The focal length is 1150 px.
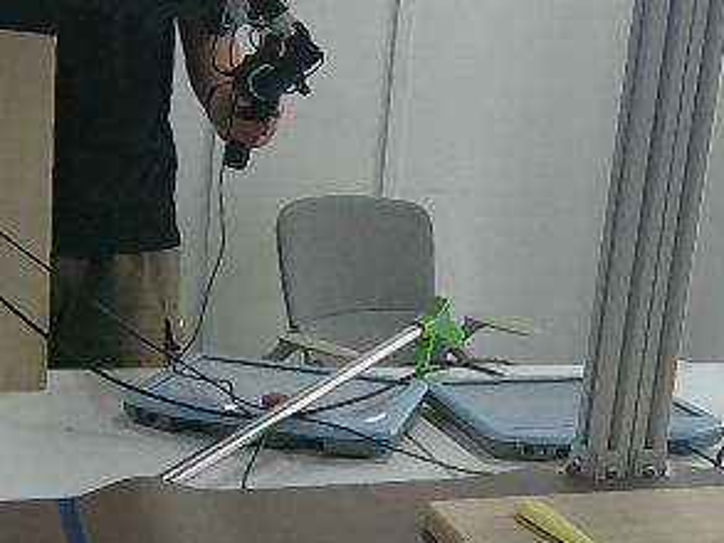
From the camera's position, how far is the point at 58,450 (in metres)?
1.107

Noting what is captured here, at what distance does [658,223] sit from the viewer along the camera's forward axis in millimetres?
790

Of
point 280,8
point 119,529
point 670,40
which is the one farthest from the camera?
point 280,8

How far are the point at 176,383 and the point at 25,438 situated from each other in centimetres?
18.5

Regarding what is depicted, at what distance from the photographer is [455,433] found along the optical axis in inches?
48.87

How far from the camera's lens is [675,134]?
30.73 inches

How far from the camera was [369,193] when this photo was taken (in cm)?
270.6

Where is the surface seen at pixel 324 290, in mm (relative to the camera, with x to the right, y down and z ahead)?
(-76, 39, 2354)

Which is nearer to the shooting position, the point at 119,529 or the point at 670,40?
the point at 119,529

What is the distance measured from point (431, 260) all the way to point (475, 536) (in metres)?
1.890

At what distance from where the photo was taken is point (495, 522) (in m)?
0.692

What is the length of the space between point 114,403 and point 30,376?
0.334ft

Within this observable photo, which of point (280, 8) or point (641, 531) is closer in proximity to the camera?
point (641, 531)

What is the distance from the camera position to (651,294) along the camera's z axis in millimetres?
800

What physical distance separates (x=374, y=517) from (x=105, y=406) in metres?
0.605

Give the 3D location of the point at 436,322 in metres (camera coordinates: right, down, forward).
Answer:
(0.090, 0.062, 1.398)

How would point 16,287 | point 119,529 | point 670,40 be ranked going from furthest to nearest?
1. point 16,287
2. point 670,40
3. point 119,529

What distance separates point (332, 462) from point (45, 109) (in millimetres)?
493

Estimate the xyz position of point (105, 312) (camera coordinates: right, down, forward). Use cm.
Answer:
(-33.7, 5.4, 151.2)

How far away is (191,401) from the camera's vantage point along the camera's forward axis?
3.963 feet

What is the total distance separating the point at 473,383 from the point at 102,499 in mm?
708

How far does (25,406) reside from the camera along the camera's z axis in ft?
4.069

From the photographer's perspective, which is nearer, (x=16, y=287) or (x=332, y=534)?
(x=332, y=534)
